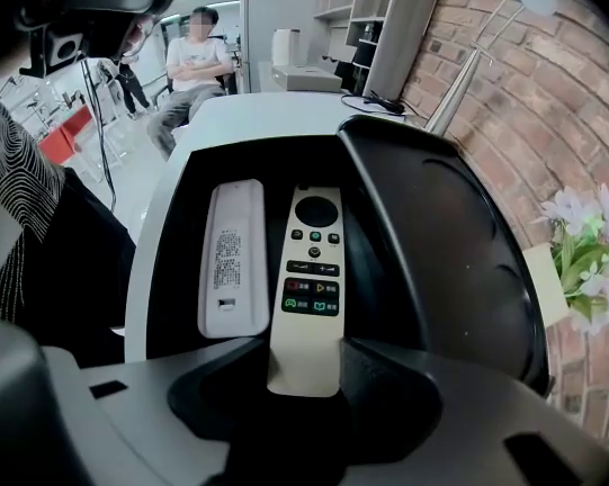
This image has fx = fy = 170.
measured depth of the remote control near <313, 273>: 11.1 cm
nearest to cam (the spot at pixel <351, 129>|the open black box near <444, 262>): the open black box near <444, 262>
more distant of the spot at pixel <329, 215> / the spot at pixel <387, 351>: the spot at pixel <329, 215>
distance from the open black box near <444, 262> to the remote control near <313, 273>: 7.9 cm
